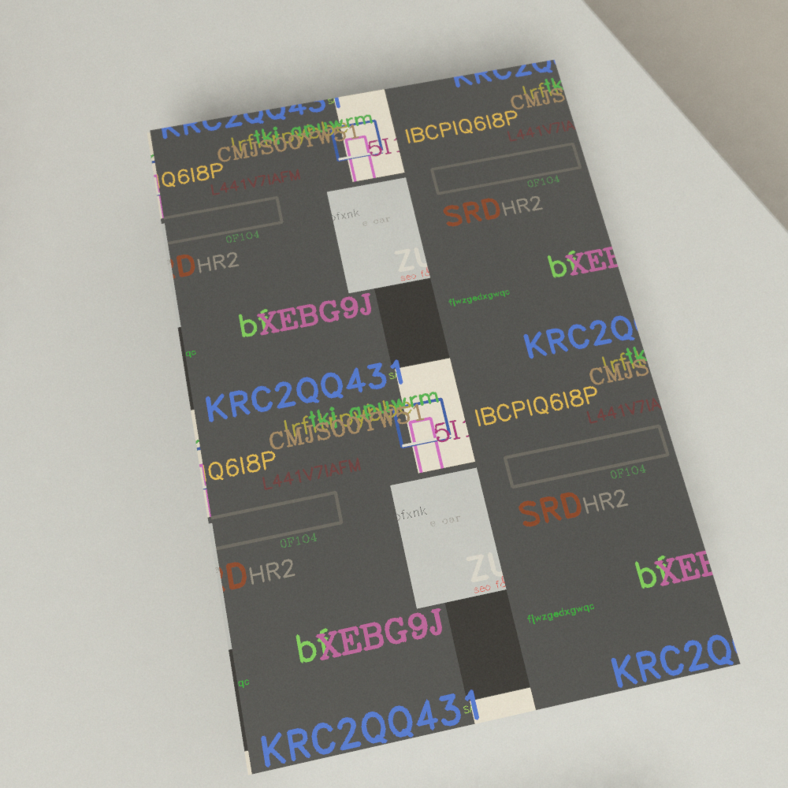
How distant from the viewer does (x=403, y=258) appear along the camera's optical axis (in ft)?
0.88

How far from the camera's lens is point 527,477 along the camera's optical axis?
251 mm

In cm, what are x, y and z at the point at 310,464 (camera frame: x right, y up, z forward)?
(-2.1, -1.8, 25.1)

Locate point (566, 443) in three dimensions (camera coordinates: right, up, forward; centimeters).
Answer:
(4.4, -1.3, 25.3)

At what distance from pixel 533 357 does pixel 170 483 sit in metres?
0.11

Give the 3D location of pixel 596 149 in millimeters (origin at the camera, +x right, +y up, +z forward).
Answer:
(65, 78, 319)

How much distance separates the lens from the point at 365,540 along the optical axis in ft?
0.80

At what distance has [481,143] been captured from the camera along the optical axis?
28.0cm

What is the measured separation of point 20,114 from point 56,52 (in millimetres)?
25

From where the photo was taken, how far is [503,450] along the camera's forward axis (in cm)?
25.3

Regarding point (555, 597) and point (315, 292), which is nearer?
point (555, 597)

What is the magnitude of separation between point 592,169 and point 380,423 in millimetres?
120

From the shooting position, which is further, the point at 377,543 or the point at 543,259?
the point at 543,259

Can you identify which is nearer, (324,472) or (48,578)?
(324,472)

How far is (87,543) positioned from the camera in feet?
0.91

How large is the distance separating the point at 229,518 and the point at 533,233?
111 millimetres

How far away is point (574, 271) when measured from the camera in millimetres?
268

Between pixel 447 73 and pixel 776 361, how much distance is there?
0.456 ft

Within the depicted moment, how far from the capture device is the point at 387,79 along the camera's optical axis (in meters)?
0.33

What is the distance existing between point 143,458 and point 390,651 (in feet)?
0.32

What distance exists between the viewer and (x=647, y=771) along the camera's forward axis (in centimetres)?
26.1
